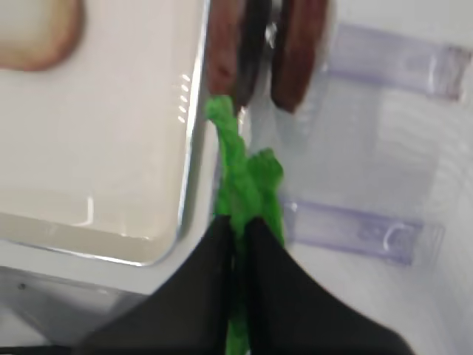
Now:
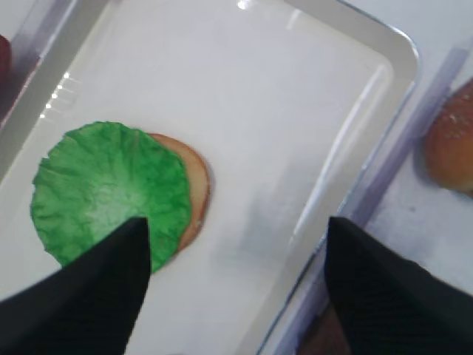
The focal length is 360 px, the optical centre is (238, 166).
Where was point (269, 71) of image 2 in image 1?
out of view
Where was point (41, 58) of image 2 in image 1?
out of view
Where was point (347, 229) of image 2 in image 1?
on the gripper
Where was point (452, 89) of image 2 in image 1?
out of view
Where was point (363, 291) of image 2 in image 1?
on the gripper
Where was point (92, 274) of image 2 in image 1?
on the gripper
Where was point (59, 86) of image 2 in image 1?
out of view
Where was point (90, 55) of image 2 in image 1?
out of view
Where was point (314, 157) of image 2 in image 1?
out of view
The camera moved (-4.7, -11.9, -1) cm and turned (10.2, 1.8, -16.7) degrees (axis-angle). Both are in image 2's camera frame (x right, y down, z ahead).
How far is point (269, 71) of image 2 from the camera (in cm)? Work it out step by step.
Same point in image 1: out of view, so can't triangulate
Estimated depth: about 27.9 cm
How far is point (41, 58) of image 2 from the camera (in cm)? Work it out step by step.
Same point in image 1: out of view, so can't triangulate
Estimated depth: about 27.1 cm
